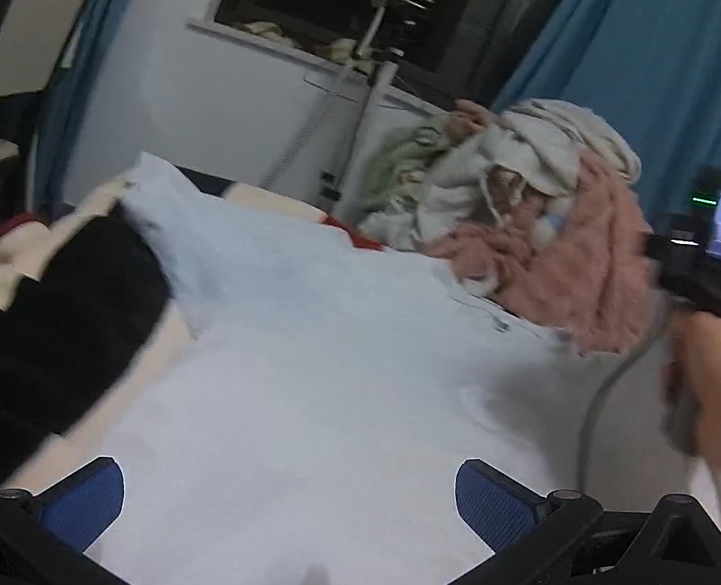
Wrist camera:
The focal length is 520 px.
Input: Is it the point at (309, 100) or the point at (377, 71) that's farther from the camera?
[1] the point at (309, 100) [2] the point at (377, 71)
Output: 1
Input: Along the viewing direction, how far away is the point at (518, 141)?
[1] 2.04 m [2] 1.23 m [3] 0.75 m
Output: 2
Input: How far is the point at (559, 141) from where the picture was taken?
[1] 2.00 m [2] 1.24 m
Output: 2
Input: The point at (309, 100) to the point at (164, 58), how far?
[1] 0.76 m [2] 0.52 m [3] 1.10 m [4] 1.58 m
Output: 2
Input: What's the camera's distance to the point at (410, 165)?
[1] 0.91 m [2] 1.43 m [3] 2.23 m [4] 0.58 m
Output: 2
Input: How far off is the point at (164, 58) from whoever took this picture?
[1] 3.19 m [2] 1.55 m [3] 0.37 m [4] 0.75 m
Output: 2
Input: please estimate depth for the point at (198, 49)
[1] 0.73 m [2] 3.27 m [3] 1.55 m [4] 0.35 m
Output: 3
